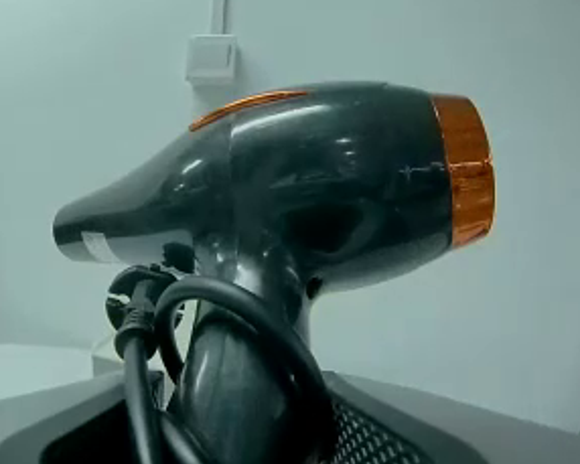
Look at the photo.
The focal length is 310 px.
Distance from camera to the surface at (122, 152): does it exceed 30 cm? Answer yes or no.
yes
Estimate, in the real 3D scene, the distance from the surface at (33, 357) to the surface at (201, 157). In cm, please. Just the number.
66.4
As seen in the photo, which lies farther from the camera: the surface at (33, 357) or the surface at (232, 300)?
surface at (33, 357)
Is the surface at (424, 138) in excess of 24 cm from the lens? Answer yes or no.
no
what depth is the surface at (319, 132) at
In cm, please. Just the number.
10.1
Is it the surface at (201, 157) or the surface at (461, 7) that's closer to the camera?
surface at (201, 157)
